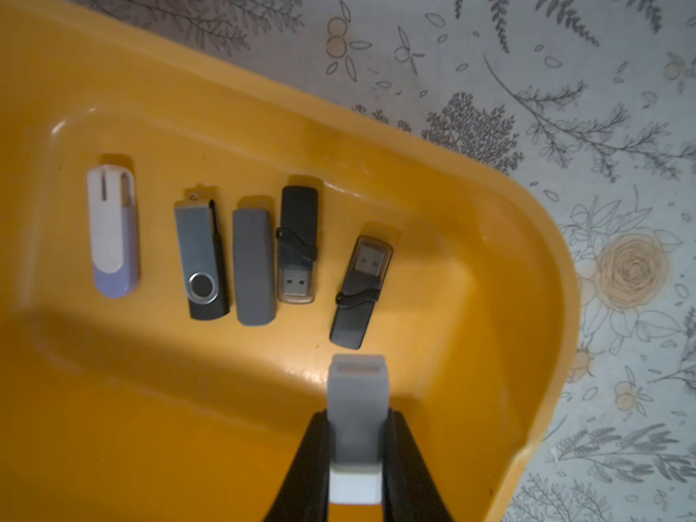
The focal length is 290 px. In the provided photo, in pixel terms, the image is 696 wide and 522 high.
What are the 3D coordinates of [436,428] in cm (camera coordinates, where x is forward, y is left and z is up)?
(14.6, -4.5, -7.9)

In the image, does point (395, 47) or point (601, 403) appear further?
point (601, 403)

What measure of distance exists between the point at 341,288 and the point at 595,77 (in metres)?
0.158

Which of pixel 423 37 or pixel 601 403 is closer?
pixel 423 37

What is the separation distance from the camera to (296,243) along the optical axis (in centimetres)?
14.3

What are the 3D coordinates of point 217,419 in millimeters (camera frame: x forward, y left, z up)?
(164, 72, -82)

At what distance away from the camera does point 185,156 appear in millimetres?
148

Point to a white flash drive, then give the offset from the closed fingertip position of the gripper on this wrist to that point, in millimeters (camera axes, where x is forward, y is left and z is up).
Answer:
[357,393], offset (-15, 1, 17)

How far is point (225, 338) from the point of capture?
0.162 metres

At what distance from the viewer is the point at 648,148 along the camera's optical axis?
0.469ft

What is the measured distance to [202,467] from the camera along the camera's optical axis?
142mm

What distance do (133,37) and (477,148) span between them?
13.9 cm

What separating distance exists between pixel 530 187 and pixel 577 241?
0.037 metres

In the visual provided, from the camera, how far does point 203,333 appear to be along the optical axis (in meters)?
0.162

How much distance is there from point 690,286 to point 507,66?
5.88 inches

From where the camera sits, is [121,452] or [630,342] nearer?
[121,452]

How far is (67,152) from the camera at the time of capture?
0.150 meters

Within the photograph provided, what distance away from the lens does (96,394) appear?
0.157 metres
